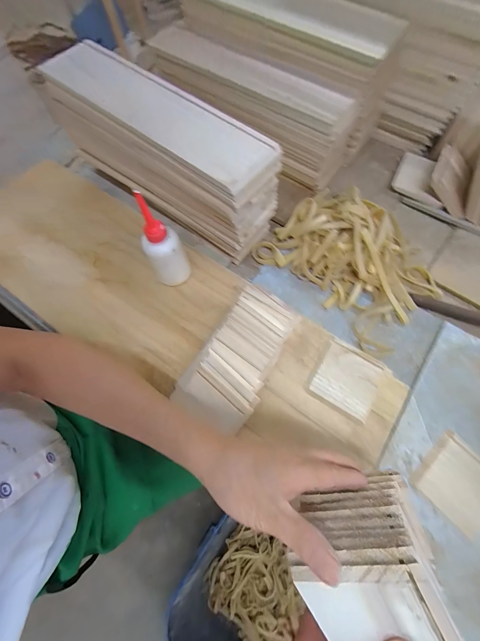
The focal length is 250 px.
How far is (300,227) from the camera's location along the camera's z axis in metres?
0.449

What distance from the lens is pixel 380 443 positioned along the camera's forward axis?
13.64 inches

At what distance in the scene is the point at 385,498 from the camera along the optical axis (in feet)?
0.714

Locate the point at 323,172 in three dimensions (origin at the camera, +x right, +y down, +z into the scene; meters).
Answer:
(0.157, -0.276, 0.470)

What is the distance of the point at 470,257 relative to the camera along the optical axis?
46.0cm

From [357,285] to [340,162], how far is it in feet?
0.863

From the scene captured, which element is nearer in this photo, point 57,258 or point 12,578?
point 12,578

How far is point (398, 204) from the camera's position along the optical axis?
0.517 m

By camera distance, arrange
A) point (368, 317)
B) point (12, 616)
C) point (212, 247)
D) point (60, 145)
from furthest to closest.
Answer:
1. point (60, 145)
2. point (212, 247)
3. point (368, 317)
4. point (12, 616)

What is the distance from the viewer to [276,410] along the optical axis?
1.205 ft

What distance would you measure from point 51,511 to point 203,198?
0.403 metres

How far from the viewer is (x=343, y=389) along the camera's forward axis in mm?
374

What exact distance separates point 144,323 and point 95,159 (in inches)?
13.05

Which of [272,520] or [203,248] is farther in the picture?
[203,248]

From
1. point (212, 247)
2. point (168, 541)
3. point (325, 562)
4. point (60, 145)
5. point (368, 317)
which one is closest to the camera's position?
point (325, 562)

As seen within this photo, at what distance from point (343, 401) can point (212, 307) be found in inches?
9.71

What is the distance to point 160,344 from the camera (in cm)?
40.8

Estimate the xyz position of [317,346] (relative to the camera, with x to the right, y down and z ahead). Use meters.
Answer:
(0.124, 0.042, 0.402)

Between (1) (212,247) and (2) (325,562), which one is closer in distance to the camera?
(2) (325,562)

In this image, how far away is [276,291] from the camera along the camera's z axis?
44.9 cm

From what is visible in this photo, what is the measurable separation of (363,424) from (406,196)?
0.438m

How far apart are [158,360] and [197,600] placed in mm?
916

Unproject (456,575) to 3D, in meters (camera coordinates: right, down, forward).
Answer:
(0.266, 0.312, 0.309)
